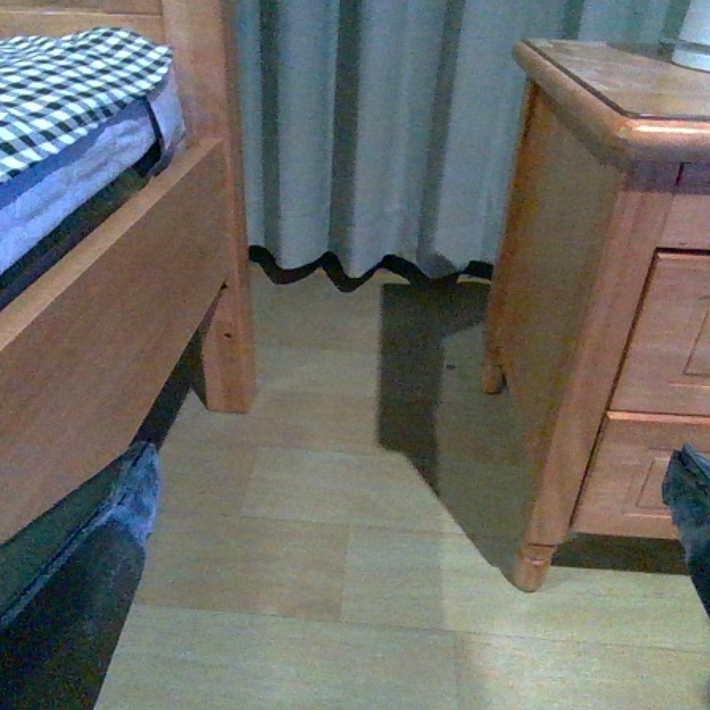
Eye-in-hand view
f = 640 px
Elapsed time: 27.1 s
How far should I advance the hand so its fingertips are level with the nightstand at pixel (593, 251)? Report lengths in metres.
Answer:
I'd say 0.364 m.
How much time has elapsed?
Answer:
The elapsed time is 27.1 s.
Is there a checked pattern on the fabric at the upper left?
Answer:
Yes, it is checked.
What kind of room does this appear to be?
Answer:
It appears to be a bedroom with a pale, wood-look floor.
Sideways adjustment for the nightstand at pixel (593, 251)? Report lengths in metres.
Answer:
Maybe 0.172 m right.
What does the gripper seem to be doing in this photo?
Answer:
The gripper is open and empty, seemingly moving through the room without handling anything.
